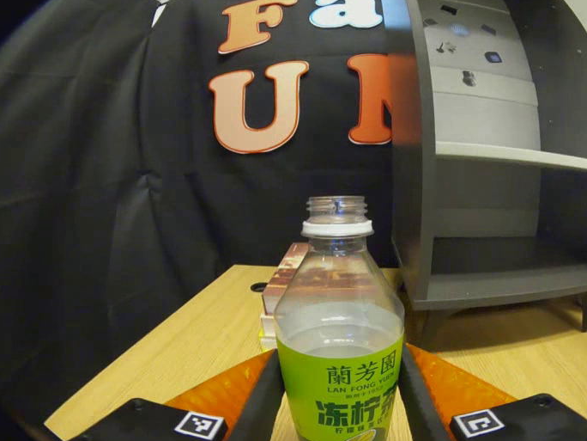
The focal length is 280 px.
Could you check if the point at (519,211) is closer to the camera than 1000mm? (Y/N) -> Y
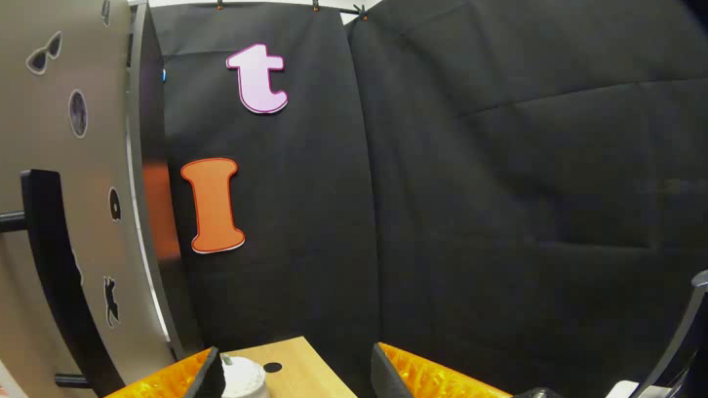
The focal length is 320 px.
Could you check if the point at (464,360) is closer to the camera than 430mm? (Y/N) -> N
